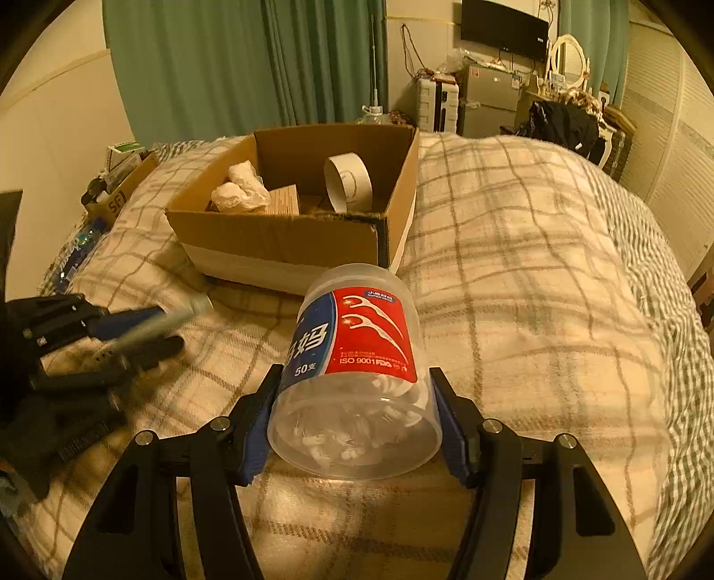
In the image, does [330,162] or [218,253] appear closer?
[218,253]

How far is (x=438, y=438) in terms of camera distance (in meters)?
0.078

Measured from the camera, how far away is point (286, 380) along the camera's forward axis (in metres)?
0.087

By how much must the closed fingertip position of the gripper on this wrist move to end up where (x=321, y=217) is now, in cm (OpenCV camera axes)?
(-2.3, -8.8, 4.0)

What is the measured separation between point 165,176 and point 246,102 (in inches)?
60.85

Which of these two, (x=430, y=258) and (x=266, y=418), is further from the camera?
(x=430, y=258)

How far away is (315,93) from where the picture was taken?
178.2 centimetres

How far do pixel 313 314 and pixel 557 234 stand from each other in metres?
0.247

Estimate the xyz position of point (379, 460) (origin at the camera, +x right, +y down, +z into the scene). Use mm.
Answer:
(8, 58, 87)

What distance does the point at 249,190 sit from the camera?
250 mm

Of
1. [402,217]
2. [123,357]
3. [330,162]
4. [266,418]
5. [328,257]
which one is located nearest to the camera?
[266,418]

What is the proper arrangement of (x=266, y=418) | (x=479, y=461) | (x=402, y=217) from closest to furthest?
(x=479, y=461) → (x=266, y=418) → (x=402, y=217)

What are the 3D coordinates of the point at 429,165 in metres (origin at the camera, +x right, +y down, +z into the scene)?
(0.102, -0.187, 0.346)

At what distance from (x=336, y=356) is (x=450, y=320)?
10.0cm

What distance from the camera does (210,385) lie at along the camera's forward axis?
186 mm

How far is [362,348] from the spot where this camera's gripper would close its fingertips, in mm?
48

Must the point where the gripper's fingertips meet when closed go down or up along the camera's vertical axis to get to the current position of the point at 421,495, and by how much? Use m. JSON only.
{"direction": "down", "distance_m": 0.038}

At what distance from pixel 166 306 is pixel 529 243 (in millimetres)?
351

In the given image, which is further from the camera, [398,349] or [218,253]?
[218,253]

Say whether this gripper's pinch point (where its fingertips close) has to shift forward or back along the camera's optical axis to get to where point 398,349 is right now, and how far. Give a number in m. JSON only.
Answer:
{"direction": "back", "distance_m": 0.039}

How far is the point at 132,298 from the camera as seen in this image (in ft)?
0.688

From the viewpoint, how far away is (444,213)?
292mm

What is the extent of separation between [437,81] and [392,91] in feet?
1.754

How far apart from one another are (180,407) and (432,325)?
190 millimetres

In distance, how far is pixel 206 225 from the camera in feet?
0.651

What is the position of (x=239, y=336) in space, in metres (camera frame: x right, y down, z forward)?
(-0.104, 0.033, 0.228)

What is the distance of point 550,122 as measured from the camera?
84.3 centimetres
